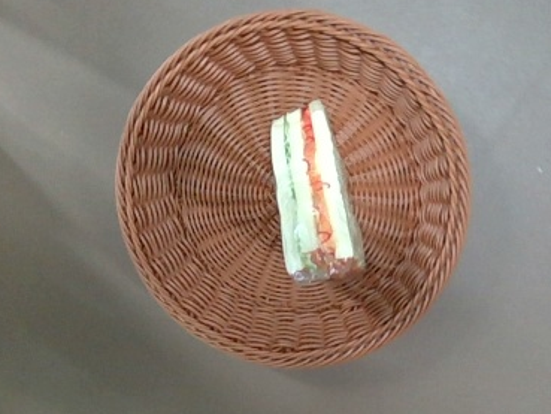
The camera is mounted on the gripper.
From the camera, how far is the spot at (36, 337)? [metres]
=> 0.600 metres
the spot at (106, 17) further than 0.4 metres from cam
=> yes
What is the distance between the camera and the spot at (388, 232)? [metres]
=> 0.507 metres
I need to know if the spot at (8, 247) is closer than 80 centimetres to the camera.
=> yes
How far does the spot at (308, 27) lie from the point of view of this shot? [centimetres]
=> 45.5 centimetres
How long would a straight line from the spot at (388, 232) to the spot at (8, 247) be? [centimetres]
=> 37.1 centimetres
